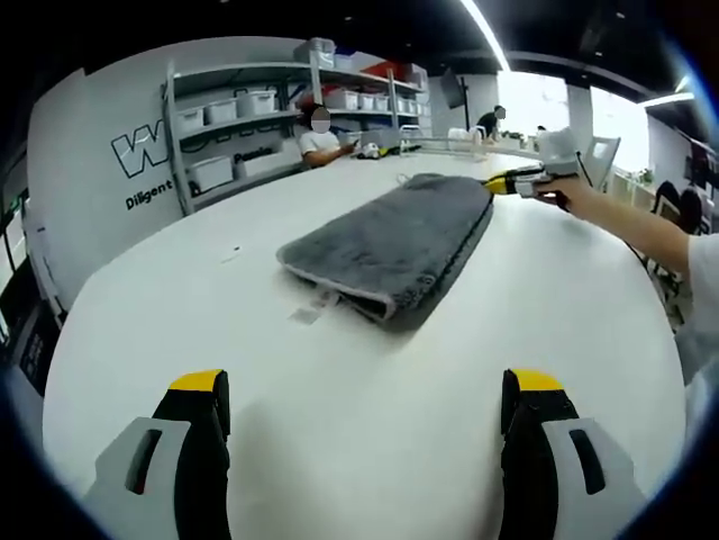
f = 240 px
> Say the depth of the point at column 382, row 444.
about 97 mm
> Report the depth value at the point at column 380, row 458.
about 91 mm
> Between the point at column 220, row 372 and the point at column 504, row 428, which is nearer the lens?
the point at column 504, row 428
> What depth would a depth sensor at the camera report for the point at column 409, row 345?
about 154 mm
